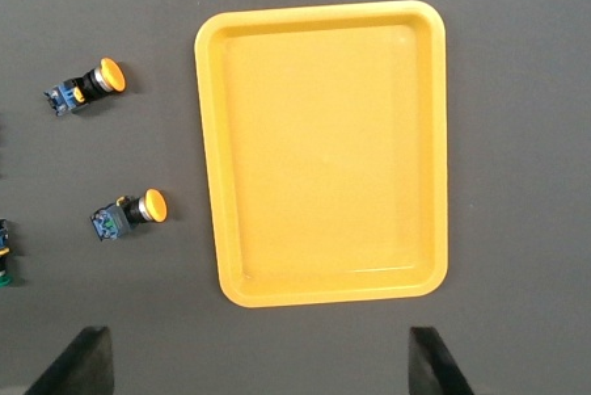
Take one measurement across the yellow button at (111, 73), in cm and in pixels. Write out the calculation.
True span ≈ 3.8 cm
Edge pixels: (103, 57), (120, 90)
Span in the image = √((120 − 103)² + (90 − 57)²) = 37 px
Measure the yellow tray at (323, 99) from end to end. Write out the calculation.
True span ≈ 33.1 cm
Edge pixels: (317, 6), (336, 301)
Span in the image = √((336 − 317)² + (301 − 6)²) = 296 px
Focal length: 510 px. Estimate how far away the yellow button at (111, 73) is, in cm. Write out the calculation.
Depth = focal length × true span / span in the image = 510 × 3.8 / 37 = 52.4 cm
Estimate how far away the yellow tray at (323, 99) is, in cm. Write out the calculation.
Depth = focal length × true span / span in the image = 510 × 33.1 / 296 = 57.0 cm
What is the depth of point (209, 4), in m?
0.556
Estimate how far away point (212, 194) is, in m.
0.569
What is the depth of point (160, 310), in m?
0.630
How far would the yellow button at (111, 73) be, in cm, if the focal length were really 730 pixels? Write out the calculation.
Depth = focal length × true span / span in the image = 730 × 3.8 / 37 = 75.0 cm
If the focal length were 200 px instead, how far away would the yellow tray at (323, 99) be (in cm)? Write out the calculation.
Depth = focal length × true span / span in the image = 200 × 33.1 / 296 = 22.4 cm
